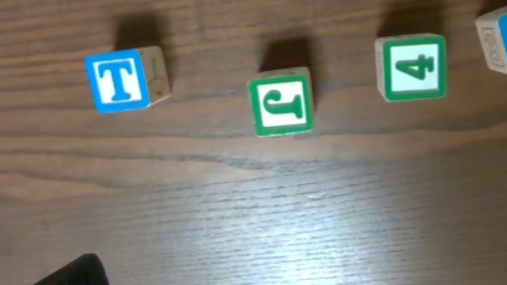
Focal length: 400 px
<question>When the block at (128, 80) is dragged toward the photo's centre, which side of it trails, left or right?</question>
<answer>left</answer>
<question>If I push the block at (128, 80) from its left side, will it move away from the centre or toward the centre of the photo?</question>
<answer>toward the centre</answer>
